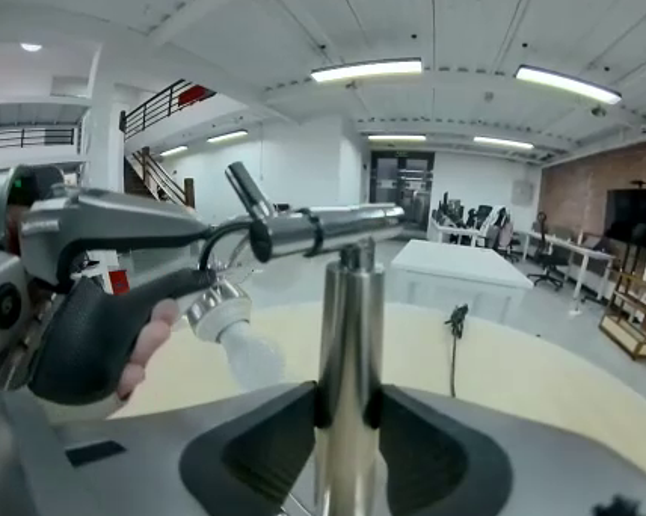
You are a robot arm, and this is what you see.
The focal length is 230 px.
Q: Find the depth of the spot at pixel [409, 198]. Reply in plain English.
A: The spot at pixel [409, 198] appears at a camera distance of 16.5 feet.
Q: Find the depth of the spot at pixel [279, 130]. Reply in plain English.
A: The spot at pixel [279, 130] appears at a camera distance of 15.3 feet.
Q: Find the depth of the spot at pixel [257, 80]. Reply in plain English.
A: The spot at pixel [257, 80] appears at a camera distance of 10.3 feet.
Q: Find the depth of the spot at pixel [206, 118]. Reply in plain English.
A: The spot at pixel [206, 118] appears at a camera distance of 13.3 feet.
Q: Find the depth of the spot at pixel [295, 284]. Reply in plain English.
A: The spot at pixel [295, 284] appears at a camera distance of 9.9 feet.
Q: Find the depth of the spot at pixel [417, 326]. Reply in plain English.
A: The spot at pixel [417, 326] appears at a camera distance of 1.5 feet.
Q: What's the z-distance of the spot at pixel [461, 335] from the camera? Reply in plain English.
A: As far as I can tell, the spot at pixel [461, 335] is 1.3 feet from the camera.
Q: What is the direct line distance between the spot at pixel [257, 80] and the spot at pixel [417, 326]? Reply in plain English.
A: The spot at pixel [417, 326] lies at a distance from the spot at pixel [257, 80] of about 13.9 feet.
